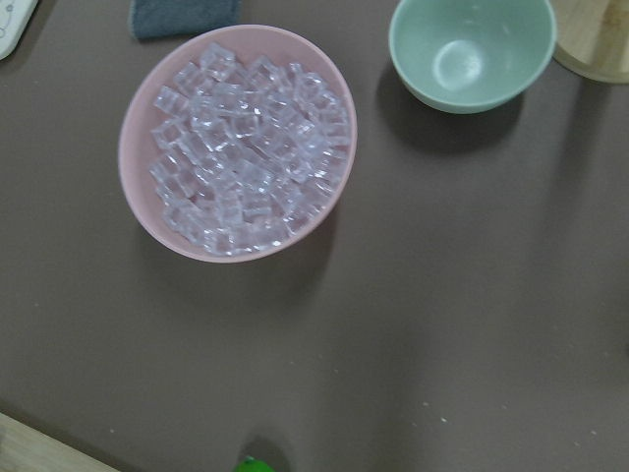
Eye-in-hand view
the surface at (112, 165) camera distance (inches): 19
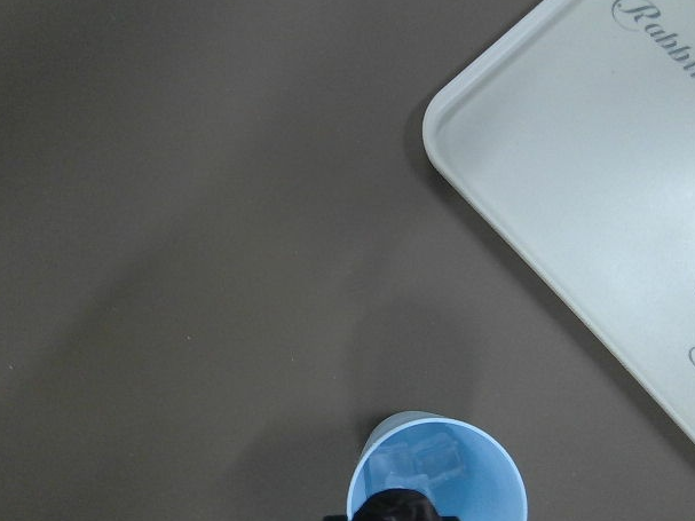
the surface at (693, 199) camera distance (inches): 13
